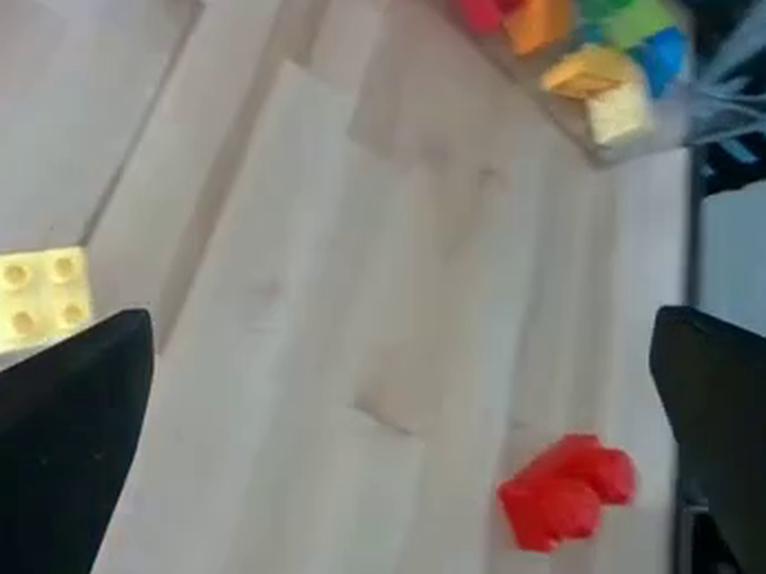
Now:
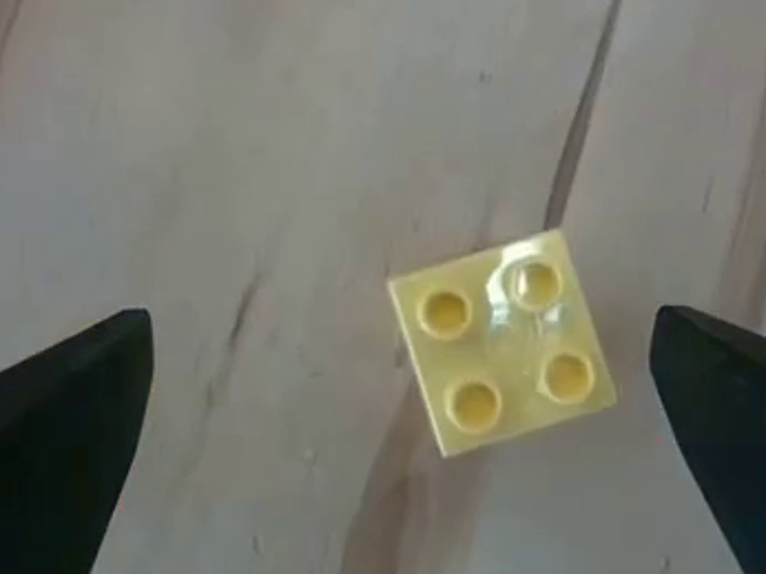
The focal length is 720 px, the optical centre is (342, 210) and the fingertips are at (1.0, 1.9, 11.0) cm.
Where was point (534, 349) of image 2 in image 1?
[57, 299]
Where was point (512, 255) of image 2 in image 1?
[56, 255]
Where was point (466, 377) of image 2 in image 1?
[20, 309]
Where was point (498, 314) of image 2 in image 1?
[42, 280]
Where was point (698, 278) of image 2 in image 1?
[152, 285]
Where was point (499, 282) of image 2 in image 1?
[46, 265]
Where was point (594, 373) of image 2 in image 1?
[85, 316]
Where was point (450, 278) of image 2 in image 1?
[20, 260]
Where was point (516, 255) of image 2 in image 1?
[58, 255]
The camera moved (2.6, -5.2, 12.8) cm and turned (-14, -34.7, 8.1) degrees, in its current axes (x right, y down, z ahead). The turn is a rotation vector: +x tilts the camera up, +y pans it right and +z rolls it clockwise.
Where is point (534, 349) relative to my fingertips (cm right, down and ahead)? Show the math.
In image 1: (57, 299)
Lens distortion: small
With the camera's turn undone = (57, 299) rotated by (14, 34.7, -8.1) degrees = (513, 124)
Parallax in y = 124 − 349 = -225 px
Pixels from centre = 124 − 210 = -86 px
Depth = (focal length × move down − pixels from centre × move ahead) ÷ parallax = (720 × (-5.2) − (-86) × 12.8) ÷ (-225) = (-3744 − (-1100.8)) ÷ (-225) = -2643.2 ÷ (-225) = 11.7 cm
Right of the camera = (x − centre x) × depth ÷ focal length = (534 − 342) × 11.7 ÷ 720 = 3.1 cm
Down from the camera = (y − centre y) × depth ÷ focal length = (349 − 210) × 11.7 ÷ 720 = 2.3 cm
From the fingertips = (right, down, depth) − fingertips = (3.1, 2.3, 11.7) − (1.0, 1.9, 11.0) = (2.1, 0.4, 0.7) cm
Between the fingers? maybe
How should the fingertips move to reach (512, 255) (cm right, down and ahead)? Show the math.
In image 1: (56, 255)
Lens distortion: small
With the camera's turn undone = (56, 255) rotated by (14, 34.7, -8.1) degrees = (505, 82)
Parallax in y = 82 − 255 = -173 px
Pixels from centre = 82 − 210 = -128 px
Depth = (focal length × move down − pixels from centre × move ahead) ÷ parallax = (720 × (-5.2) − (-128) × 12.8) ÷ (-173) = (-3744 − (-1638.4)) ÷ (-173) = -2105.6 ÷ (-173) = 12.2 cm
Right of the camera = (x − centre x) × depth ÷ focal length = (512 − 342) × 12.2 ÷ 720 = 2.9 cm
Down from the camera = (y − centre y) × depth ÷ focal length = (255 − 210) × 12.2 ÷ 720 = 0.8 cm
From the fingertips = (right, down, depth) − fingertips = (2.9, 0.8, 12.2) − (1.0, 1.9, 11.0) = (1.9, -1.1, 1.2) cm
Between the fingers? maybe
